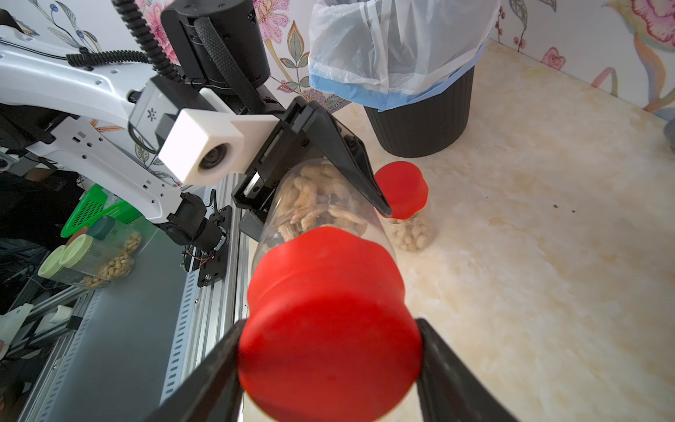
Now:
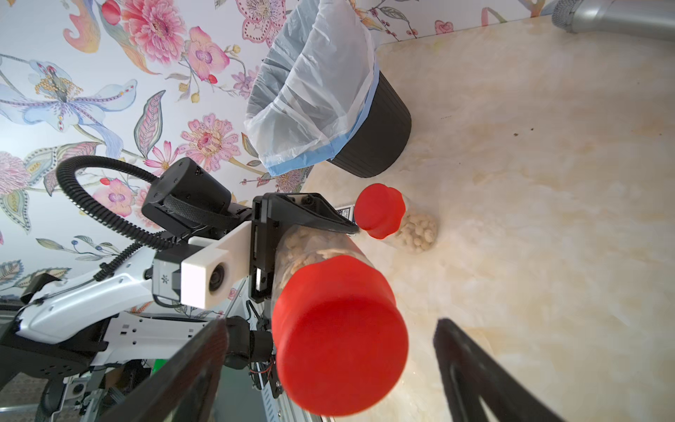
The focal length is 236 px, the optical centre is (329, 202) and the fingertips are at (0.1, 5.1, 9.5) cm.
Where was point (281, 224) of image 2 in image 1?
[310, 146]
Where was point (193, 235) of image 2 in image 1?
[209, 87]
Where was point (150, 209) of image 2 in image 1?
[172, 20]
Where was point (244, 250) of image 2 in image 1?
[255, 146]
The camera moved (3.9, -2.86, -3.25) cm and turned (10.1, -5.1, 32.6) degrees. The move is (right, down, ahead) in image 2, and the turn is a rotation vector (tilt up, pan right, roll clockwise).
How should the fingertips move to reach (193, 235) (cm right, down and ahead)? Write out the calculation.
Match in image 1: (209, 87)
Lens distortion: small, but non-square pixels can throw off triangulation
Estimated depth ≈ 24.2 cm
Right of the camera ≈ -13.9 cm
Down from the camera ≈ 3.1 cm
From the fingertips = (right, down, depth) - fingertips = (-13.9, 3.1, 24.2) - (0.1, 5.1, 9.5) = (-14.0, -2.0, 14.7) cm
Between the fingers? no
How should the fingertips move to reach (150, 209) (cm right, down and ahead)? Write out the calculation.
Match in image 1: (172, 20)
Lens distortion: small, but non-square pixels can throw off triangulation
Estimated depth ≈ 23.7 cm
Right of the camera = (x - centre x) · depth / focal length = (150 - 329) · 23.7 / 236 = -18.0 cm
Down from the camera = (y - centre y) · depth / focal length = (209 - 202) · 23.7 / 236 = 0.7 cm
From the fingertips = (right, down, depth) - fingertips = (-18.0, 0.7, 23.7) - (0.1, 5.1, 9.5) = (-18.1, -4.4, 14.2) cm
Between the fingers? no
